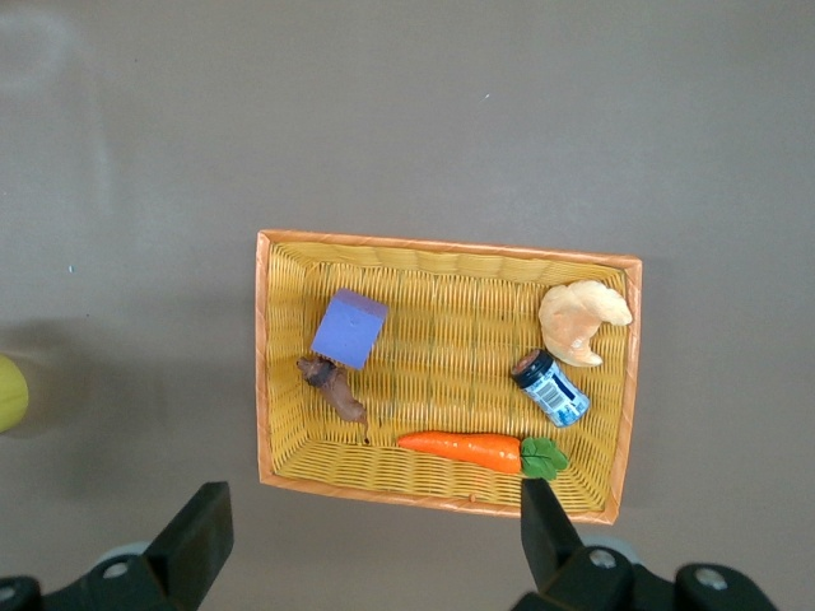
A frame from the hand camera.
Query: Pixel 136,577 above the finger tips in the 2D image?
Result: No.
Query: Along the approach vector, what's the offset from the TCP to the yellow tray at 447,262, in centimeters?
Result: 36.8 centimeters.
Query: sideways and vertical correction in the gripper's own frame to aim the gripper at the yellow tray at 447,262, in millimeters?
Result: Right: 54 millimeters and up: 65 millimeters.
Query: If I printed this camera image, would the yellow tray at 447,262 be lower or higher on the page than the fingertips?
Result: Higher.
